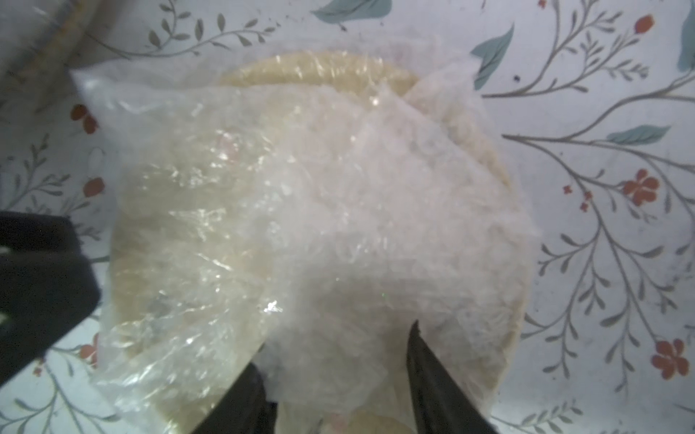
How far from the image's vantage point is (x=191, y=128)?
9.0cm

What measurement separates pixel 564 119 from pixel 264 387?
158 mm

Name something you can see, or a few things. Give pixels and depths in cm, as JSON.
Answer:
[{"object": "pale cream dinner plate", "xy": [301, 68], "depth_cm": 9.5}]

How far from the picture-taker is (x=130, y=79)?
0.101 meters

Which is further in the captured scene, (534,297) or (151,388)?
(534,297)

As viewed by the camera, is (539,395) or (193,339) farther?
(539,395)

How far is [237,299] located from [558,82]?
0.527ft

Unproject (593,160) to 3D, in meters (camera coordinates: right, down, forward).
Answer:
(0.114, -0.022, 0.111)

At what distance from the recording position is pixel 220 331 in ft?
0.278

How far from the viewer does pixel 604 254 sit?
112 millimetres

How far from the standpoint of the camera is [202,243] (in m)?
0.089

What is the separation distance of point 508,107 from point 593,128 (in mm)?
41

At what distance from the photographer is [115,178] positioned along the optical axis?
104 millimetres

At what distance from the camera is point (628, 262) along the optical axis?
4.42 inches

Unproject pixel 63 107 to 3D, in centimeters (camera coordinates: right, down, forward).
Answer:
(-11.9, -4.2, 10.3)

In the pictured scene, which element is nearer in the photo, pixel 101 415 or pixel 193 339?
pixel 193 339

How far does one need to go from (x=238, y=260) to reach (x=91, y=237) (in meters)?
0.073

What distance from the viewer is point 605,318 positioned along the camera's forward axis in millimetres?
113
